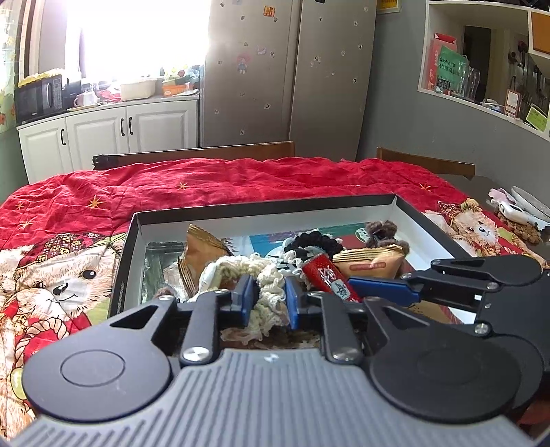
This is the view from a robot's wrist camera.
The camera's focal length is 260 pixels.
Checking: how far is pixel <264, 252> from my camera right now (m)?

0.244 m

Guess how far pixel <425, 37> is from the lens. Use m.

0.865 m

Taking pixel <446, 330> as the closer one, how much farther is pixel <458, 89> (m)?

0.773 m

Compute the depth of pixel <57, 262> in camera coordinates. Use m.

0.197 m

